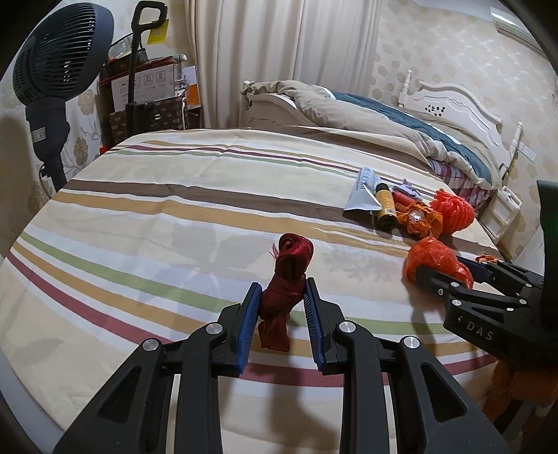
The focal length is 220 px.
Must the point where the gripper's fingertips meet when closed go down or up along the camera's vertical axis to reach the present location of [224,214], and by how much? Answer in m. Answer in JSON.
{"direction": "up", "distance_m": 0.055}

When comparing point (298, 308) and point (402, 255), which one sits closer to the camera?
point (298, 308)

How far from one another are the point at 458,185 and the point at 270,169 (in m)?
1.02

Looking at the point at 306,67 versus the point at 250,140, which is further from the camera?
the point at 306,67

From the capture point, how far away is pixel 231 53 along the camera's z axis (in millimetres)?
1304

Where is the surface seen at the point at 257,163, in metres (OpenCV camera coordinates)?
(-0.034, -0.106, 0.306)

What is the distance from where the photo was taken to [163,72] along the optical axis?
0.67 meters

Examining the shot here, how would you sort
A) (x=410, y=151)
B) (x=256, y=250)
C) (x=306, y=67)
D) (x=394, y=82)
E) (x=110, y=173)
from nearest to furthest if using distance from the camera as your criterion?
(x=256, y=250) < (x=110, y=173) < (x=410, y=151) < (x=306, y=67) < (x=394, y=82)

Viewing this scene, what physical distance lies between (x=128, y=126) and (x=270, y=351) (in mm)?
861

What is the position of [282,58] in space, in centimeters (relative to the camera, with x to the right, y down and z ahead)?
(2.2, -161.9, 148.3)

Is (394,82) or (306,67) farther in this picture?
(394,82)

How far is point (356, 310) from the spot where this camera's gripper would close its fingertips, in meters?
0.07

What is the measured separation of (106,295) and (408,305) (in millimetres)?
252

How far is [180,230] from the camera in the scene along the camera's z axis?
7.42 inches

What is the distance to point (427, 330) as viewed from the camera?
13.6 cm

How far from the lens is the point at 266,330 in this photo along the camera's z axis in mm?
112

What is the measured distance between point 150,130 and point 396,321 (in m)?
0.88

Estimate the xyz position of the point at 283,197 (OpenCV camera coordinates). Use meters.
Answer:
(0.004, -0.043, 0.247)

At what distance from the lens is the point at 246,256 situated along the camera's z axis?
6.96 inches

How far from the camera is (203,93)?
144.3 cm

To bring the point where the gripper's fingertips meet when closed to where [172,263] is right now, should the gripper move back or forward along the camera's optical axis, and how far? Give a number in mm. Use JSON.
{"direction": "forward", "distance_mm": 29}

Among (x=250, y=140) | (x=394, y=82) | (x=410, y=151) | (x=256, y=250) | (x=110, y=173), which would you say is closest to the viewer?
(x=256, y=250)

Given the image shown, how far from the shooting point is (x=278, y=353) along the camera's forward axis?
120 mm

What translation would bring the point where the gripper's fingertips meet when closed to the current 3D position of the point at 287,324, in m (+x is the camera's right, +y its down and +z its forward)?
(0.005, 0.026, 0.005)

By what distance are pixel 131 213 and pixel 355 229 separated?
0.25 m

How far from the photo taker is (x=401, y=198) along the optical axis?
24.8 centimetres

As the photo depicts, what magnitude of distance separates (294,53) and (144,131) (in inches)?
64.87
